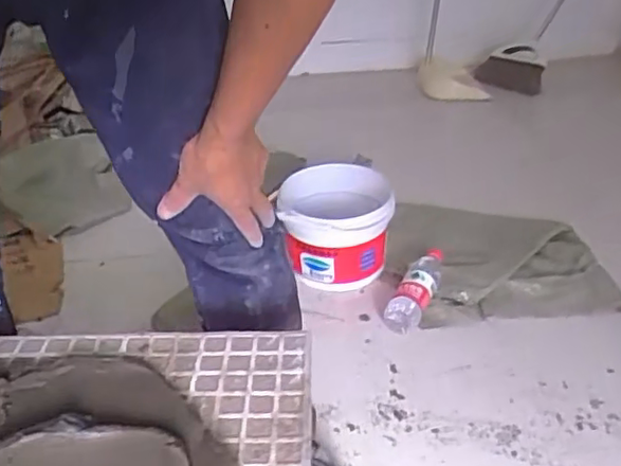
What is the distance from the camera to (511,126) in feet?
7.287

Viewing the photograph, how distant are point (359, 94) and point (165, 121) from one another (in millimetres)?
1691

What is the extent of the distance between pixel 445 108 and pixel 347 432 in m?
1.526

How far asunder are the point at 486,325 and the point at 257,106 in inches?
29.30

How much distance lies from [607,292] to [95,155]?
127.5cm

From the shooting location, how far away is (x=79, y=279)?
4.566 ft

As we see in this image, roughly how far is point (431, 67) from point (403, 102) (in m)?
0.157

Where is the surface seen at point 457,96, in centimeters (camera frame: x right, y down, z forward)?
(51.2, -47.3, 224.3)

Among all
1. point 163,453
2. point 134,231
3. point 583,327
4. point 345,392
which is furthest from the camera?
point 134,231

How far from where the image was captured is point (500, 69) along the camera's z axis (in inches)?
86.48

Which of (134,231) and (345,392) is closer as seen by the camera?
(345,392)

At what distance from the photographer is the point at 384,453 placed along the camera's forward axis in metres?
0.965

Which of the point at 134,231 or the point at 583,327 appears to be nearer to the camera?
the point at 583,327

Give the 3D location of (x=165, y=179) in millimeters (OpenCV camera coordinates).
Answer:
(-154, -57, 685)

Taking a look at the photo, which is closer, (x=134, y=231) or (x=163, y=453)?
(x=163, y=453)

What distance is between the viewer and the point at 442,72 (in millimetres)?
2259

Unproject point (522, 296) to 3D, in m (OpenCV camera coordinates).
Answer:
(0.412, 0.123, 1.255)

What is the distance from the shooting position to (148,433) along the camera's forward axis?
55.0 cm

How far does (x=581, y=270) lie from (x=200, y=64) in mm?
994

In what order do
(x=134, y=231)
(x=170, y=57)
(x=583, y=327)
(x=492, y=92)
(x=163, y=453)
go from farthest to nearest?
(x=492, y=92) > (x=134, y=231) > (x=583, y=327) > (x=170, y=57) > (x=163, y=453)

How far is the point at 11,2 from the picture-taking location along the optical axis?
0.578 m

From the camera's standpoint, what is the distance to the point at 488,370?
1092 millimetres

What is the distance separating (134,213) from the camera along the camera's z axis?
4.773 feet
